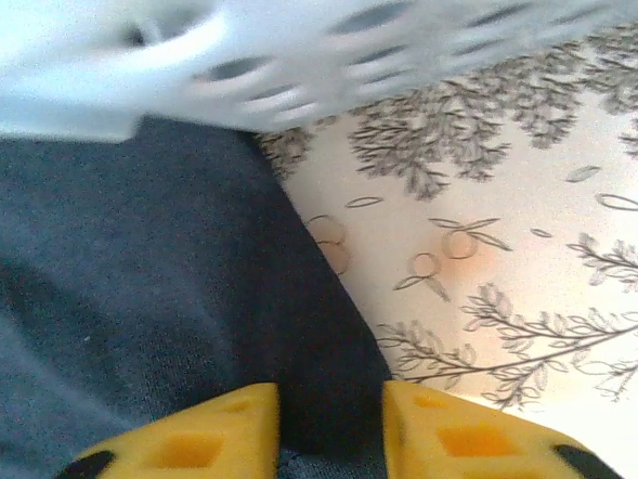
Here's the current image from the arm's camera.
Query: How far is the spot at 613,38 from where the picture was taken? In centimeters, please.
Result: ~8.1 cm
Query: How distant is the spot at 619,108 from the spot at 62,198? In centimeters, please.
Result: ~11.9 cm
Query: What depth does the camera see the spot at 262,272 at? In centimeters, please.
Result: ~9.4 cm
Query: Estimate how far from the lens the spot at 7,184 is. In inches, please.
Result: ~3.7 in
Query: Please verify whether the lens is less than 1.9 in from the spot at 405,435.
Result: no
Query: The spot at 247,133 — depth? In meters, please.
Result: ~0.095 m
